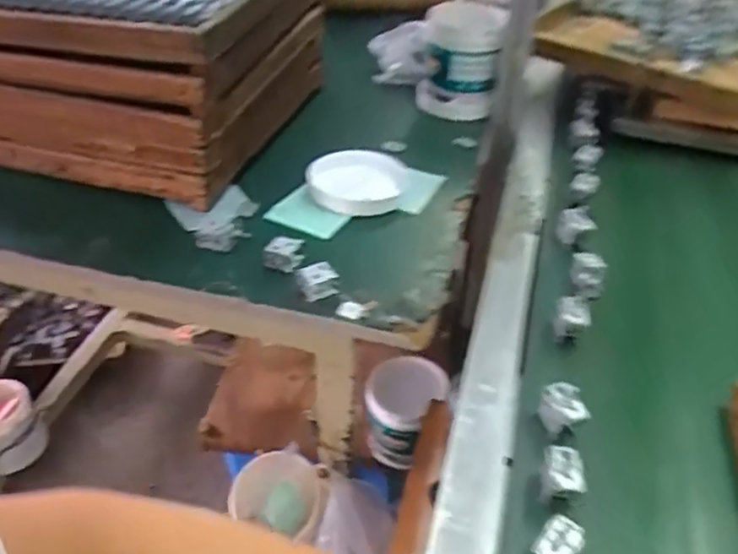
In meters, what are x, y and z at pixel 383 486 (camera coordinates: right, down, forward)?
(0.024, 0.348, 1.122)

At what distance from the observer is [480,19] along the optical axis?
2.752 feet

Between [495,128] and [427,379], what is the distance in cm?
38.6

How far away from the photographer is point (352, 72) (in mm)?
995

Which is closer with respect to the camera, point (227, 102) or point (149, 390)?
point (227, 102)

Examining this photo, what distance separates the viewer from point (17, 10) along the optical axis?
0.64m

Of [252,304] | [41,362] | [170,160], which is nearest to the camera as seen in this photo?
[252,304]

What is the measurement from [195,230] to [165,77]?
0.576 ft

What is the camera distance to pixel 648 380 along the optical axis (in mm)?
688

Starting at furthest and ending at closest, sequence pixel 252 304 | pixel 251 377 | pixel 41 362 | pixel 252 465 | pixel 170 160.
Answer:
1. pixel 41 362
2. pixel 251 377
3. pixel 252 465
4. pixel 170 160
5. pixel 252 304

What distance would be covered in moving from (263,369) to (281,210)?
0.48 m

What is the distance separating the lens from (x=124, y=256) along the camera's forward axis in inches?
28.51

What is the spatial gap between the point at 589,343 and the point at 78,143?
600 millimetres

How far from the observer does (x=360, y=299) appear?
26.90 inches

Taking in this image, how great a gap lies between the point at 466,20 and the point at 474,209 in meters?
0.38

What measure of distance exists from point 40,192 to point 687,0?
91.9 centimetres

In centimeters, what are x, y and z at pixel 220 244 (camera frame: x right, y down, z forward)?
(-15.9, -3.5, 72.6)

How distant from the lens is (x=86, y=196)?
80.9 centimetres

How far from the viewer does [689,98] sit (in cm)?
87.6

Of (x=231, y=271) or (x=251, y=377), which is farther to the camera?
(x=251, y=377)

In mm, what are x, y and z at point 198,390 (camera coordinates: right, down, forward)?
(-367, 244, 1453)

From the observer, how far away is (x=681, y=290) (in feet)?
2.31
